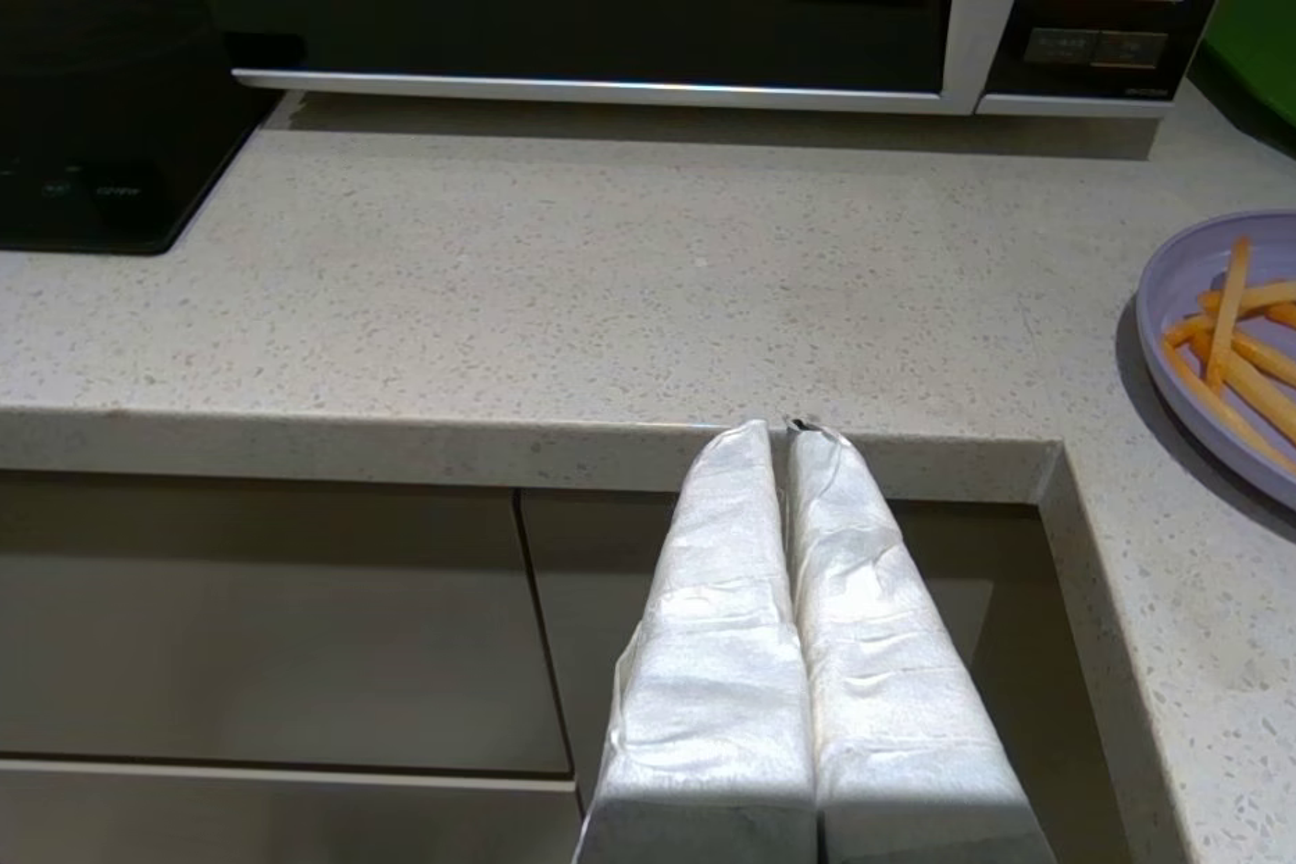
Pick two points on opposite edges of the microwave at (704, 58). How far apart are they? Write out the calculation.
Real span ~ 48.1 cm
Opposite edges: (231, 58), (1191, 58)
Span in pixels = 1191 - 231 = 960 px
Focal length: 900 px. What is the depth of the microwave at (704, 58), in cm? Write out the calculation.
Depth = focal length * real span / span in pixels = 900 * 48.1 / 960 = 45.1 cm
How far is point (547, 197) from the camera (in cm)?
42.9
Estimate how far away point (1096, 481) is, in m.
0.332
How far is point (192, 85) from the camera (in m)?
0.501
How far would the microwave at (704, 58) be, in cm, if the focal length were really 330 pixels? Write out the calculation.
Depth = focal length * real span / span in pixels = 330 * 48.1 / 960 = 16.5 cm
